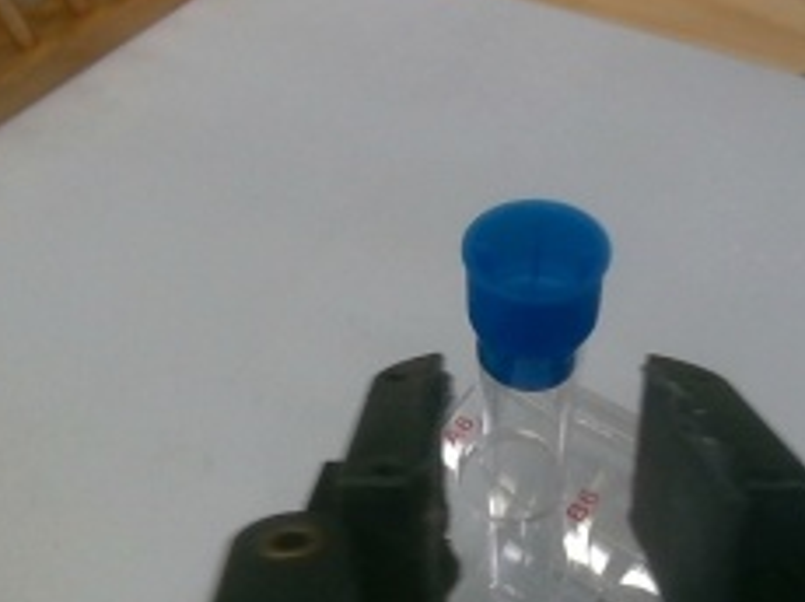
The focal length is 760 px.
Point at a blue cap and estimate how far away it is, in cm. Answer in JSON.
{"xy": [537, 253], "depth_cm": 7.6}
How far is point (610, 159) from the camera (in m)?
0.269
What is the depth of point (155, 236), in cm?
26.9
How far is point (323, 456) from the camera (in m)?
0.208
